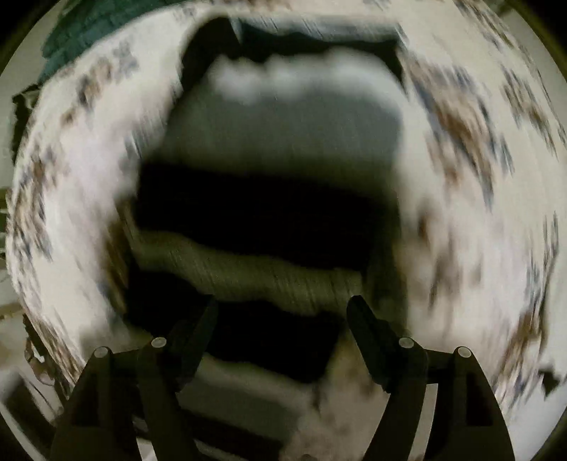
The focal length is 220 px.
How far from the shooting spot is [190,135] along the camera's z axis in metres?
0.158

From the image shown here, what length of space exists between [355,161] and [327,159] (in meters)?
0.021

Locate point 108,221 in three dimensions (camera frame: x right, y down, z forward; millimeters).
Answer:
(-176, -19, 165)

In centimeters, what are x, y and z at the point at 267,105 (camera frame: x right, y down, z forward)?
(-1.5, -11.0, 15.3)

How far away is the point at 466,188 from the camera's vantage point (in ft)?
0.472

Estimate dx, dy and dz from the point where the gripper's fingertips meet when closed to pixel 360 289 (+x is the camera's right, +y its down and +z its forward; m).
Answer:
(0.055, 0.000, 0.024)

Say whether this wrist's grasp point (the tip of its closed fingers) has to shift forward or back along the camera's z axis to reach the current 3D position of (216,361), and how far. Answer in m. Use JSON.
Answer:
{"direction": "forward", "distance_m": 0.032}

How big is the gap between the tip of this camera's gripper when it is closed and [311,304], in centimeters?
3.4

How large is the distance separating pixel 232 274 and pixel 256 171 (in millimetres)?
79

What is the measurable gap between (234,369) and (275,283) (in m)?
0.088

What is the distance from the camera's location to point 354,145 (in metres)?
0.150

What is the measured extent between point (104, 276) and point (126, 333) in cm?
6.4

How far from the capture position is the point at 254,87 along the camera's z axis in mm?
153

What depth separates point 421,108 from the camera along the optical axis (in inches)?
5.65

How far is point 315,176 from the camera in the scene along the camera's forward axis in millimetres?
153

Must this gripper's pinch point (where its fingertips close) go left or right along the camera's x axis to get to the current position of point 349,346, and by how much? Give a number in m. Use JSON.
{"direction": "right", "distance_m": 0.051}

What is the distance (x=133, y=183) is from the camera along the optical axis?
162 millimetres

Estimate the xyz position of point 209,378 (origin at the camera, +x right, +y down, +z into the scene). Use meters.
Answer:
(-0.069, 0.127, 0.162)

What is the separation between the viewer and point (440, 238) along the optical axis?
0.487 ft

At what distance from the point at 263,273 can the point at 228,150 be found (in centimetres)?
9.9

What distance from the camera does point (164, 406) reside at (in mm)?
39
